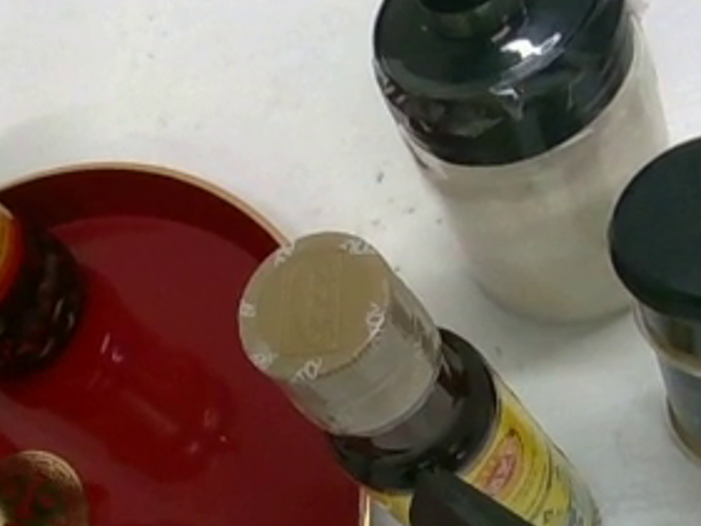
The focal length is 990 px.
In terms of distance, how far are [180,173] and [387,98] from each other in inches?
5.80

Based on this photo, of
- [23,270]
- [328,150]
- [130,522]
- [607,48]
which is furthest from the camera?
[328,150]

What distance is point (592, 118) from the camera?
0.24 m

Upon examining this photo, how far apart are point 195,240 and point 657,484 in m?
0.19

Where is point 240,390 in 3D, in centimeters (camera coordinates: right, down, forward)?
(-3.9, 4.5, 34.2)

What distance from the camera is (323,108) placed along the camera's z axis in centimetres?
39.7

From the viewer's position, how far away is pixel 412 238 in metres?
0.35

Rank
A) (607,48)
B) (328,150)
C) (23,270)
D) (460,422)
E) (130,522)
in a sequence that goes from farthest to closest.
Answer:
(328,150), (23,270), (130,522), (607,48), (460,422)

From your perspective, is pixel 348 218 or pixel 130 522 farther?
pixel 348 218

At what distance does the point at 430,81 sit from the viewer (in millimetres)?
235

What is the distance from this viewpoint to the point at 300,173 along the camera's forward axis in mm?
385

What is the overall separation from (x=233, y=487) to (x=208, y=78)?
0.620 ft

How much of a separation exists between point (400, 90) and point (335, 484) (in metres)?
0.13

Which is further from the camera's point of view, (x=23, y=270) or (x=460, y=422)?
(x=23, y=270)

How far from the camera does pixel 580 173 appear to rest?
9.87 inches

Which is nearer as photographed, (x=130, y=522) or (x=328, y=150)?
(x=130, y=522)

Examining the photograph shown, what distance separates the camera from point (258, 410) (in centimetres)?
33.6

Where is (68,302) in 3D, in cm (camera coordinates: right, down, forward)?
(-11.1, 1.5, 37.7)

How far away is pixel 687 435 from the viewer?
26.8 centimetres

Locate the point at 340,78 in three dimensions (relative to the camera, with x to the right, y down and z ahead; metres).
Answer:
(-0.005, -0.072, 0.401)

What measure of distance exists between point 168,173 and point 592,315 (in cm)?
16.6

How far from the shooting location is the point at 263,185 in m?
0.39

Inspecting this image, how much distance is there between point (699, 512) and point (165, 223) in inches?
8.76
